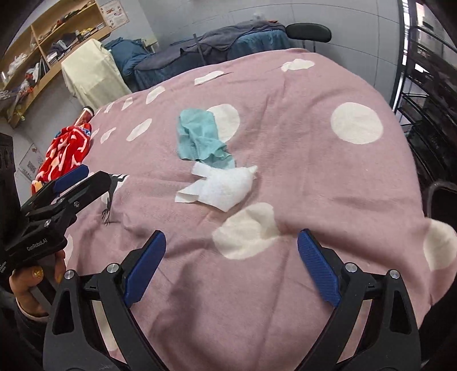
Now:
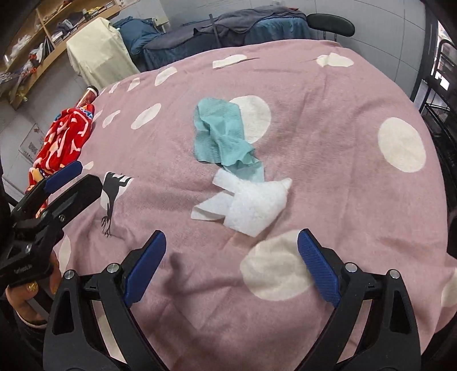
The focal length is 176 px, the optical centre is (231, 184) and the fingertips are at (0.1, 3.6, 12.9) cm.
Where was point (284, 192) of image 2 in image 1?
[249, 175]
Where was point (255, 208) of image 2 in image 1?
[224, 188]
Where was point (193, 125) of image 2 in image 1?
[177, 132]
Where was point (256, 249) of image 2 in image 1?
[227, 221]
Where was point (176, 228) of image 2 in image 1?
[162, 209]
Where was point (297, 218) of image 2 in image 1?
[264, 198]
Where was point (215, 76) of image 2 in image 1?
[195, 92]
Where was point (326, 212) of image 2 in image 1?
[289, 189]
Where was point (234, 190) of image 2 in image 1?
[207, 176]
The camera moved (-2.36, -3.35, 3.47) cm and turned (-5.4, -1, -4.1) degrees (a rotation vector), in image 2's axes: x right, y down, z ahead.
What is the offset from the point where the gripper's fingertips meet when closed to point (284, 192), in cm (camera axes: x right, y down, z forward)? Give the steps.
Same point in image 1: (249, 175)
Lens distortion: small
Without the rotation = (249, 175) rotated by (5.4, 1, 4.1) degrees = (253, 160)
Parallax in y = 160 - 192 = -32 px
Pixels from centre = 160 - 184 = -24 px
Depth = (focal length · move down - pixels from centre · move ahead) / parallax = (176 · (-3.35) - (-24) · 3.47) / (-32) = (-589.6 - (-83.28)) / (-32) = -506.32 / (-32) = 15.8 cm
Right of the camera = (x - centre x) · depth / focal length = (284 - 231) · 15.8 / 176 = 4.8 cm
Down from the camera = (y - centre y) · depth / focal length = (192 - 184) · 15.8 / 176 = 0.7 cm
From the fingertips = (right, down, depth) - fingertips = (4.8, 0.7, 15.8) - (0.1, 3.6, 12.9) = (4.7, -2.9, 2.9) cm
Between the fingers? no
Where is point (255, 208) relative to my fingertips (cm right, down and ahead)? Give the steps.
Same point in image 1: (224, 188)
Lens distortion: small
Without the rotation = (224, 188) rotated by (5.4, 1, 4.1) degrees = (227, 171)
Parallax in y = 171 - 208 = -37 px
Pixels from centre = 171 - 184 = -13 px
Depth = (focal length · move down - pixels from centre · move ahead) / parallax = (176 · (-3.35) - (-13) · 3.47) / (-37) = (-589.6 - (-45.11)) / (-37) = -544.49 / (-37) = 14.7 cm
Right of the camera = (x - centre x) · depth / focal length = (255 - 231) · 14.7 / 176 = 2.0 cm
Down from the camera = (y - centre y) · depth / focal length = (208 - 184) · 14.7 / 176 = 2.0 cm
From the fingertips = (right, down, depth) - fingertips = (2.0, 2.0, 14.7) - (0.1, 3.6, 12.9) = (1.9, -1.6, 1.8) cm
Between the fingers? no
